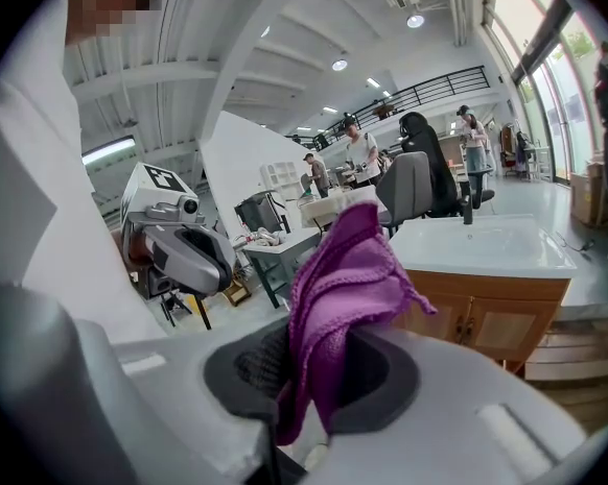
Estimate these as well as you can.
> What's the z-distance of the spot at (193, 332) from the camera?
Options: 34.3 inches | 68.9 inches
68.9 inches
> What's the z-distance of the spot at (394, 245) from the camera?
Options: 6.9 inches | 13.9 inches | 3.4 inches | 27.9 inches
27.9 inches
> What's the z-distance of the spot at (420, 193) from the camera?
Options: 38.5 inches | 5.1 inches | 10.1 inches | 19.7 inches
38.5 inches
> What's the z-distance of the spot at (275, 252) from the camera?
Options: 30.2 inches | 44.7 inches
44.7 inches
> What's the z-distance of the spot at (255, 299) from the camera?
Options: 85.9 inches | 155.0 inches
85.9 inches
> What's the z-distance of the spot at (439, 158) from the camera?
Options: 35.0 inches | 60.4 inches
35.0 inches
